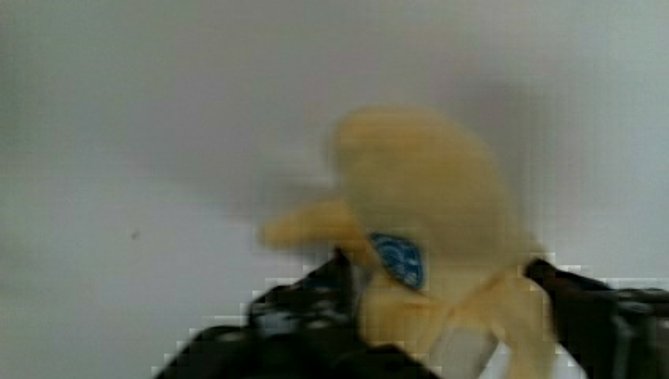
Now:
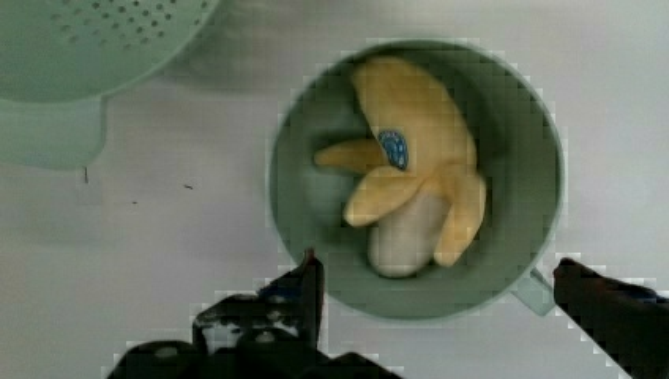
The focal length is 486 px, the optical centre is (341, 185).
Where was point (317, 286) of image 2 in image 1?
on the gripper
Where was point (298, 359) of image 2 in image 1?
on the gripper
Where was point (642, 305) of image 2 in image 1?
on the gripper
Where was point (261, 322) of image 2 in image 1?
on the gripper
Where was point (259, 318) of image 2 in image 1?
on the gripper
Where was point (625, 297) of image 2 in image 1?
on the gripper
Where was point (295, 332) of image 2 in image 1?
on the gripper
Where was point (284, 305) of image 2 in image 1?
on the gripper
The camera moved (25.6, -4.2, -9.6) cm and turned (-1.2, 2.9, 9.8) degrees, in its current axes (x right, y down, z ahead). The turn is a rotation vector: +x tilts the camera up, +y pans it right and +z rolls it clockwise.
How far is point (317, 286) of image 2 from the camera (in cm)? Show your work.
In image 1: it moves with the camera, so can't triangulate
Depth by eye ≈ 14.5 cm
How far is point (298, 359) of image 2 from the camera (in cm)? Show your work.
In image 1: it moves with the camera, so can't triangulate
Depth by eye ≈ 9.4 cm
